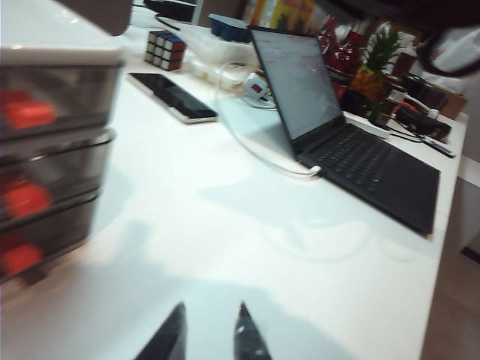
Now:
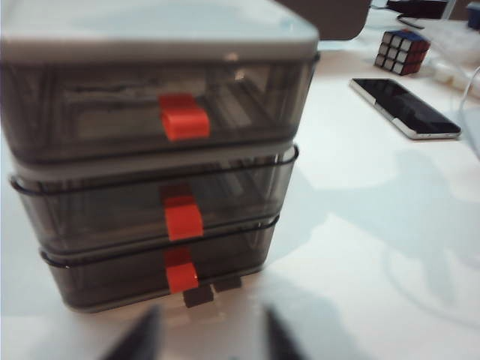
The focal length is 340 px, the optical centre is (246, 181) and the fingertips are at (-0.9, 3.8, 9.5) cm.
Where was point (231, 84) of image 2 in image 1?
[51, 82]
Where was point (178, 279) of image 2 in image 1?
[19, 261]
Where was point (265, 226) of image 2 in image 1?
[88, 201]
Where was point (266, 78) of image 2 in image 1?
[79, 77]
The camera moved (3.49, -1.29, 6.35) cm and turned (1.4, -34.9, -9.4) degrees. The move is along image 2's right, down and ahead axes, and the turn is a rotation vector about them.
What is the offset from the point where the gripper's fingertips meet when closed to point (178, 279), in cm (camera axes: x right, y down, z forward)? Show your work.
In image 1: (19, 261)
Lens distortion: small
Without the rotation = (19, 261) rotated by (-1.4, 34.9, 9.4) degrees = (243, 239)
Disparity in x = 243 − 178 = 65 px
Pixels from centre = 243 − 246 = -3 px
Depth = (focal length × move right − pixels from centre × move ahead) / disparity = (340 × 3.49 − (-3) × 6.35) / 65 = (1186.6 − (-19.05)) / 65 = 1205.65 / 65 = 18.5 cm
Right of the camera = (x − centre x) × depth / focal length = (178 − 246) × 18.5 / 340 = -3.7 cm
Down from the camera = (y − centre y) × depth / focal length = (279 − 181) × 18.5 / 340 = 5.3 cm
Offset = (right, down, depth) − fingertips = (-3.7, 5.3, 18.5) − (-0.9, 3.8, 9.5) = (-2.8, 1.5, 9.0) cm
Would the fingertips close on that exact spot? no
